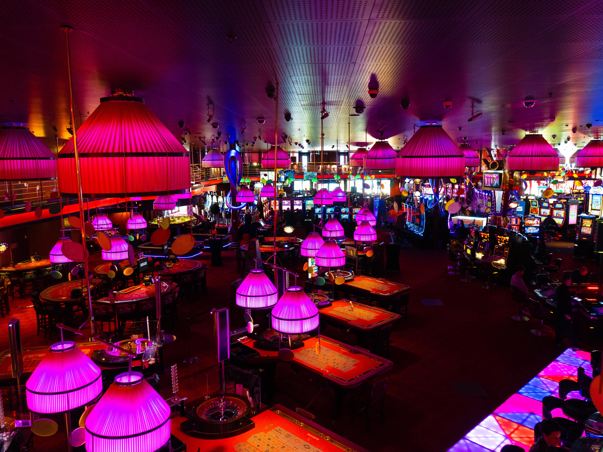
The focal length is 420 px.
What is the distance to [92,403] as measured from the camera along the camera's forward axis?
439 centimetres

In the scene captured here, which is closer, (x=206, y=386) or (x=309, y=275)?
(x=206, y=386)

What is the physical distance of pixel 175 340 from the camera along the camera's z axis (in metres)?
9.91

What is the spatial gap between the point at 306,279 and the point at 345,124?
4.71 m

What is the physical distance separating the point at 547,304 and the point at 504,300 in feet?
8.88

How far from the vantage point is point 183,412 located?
500 centimetres

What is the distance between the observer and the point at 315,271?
12.4 metres

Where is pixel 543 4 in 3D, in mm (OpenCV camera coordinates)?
(1539, -1416, 2713)

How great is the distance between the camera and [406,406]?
707 centimetres

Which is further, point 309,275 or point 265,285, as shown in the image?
point 309,275

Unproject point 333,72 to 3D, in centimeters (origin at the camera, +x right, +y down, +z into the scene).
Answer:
(35, -170, 465)

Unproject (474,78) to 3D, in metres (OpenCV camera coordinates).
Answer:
(2.00, -1.70, 4.89)

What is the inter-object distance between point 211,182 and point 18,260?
1213 centimetres

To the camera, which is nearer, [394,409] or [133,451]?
[133,451]

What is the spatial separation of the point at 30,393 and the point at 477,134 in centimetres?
1216

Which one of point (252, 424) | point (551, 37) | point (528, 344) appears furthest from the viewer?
point (528, 344)

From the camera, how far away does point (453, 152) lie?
5364 millimetres

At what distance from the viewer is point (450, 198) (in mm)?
21781

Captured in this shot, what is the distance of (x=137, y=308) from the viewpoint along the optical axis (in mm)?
10095

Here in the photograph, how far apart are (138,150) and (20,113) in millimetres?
5590

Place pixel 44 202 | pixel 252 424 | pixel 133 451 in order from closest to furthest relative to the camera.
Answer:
pixel 133 451 < pixel 252 424 < pixel 44 202

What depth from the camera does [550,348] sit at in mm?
9400

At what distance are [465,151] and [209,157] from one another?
788 centimetres
